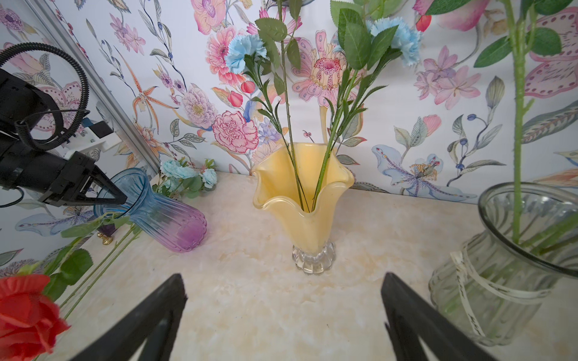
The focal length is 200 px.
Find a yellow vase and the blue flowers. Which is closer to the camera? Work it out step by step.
Yellow vase: at (281, 190), depth ≈ 34.9 cm
Blue flowers: at (241, 54), depth ≈ 31.0 cm
Depths: 31.0 < 34.9
Closer: blue flowers
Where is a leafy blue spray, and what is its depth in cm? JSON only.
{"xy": [177, 170], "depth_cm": 61.6}
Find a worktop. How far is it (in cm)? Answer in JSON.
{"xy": [250, 300], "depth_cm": 40.0}
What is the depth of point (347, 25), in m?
0.255
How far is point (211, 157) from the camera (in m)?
0.684
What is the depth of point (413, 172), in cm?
46.0
